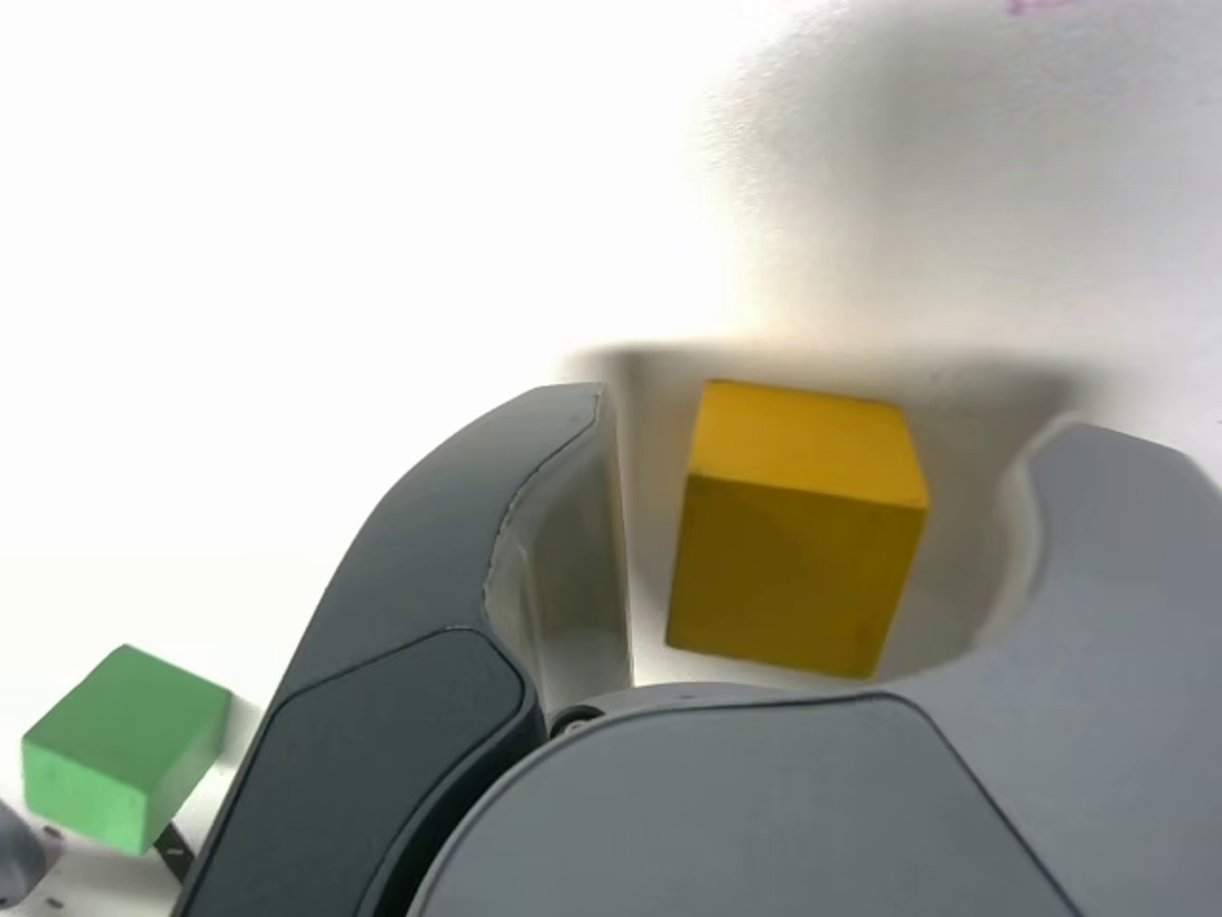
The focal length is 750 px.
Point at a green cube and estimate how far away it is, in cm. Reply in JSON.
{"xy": [121, 753], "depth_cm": 21.9}
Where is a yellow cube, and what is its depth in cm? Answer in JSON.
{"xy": [808, 497], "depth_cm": 12.0}
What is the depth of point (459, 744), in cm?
6.5
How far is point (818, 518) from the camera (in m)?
0.121
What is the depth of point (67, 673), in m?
0.262
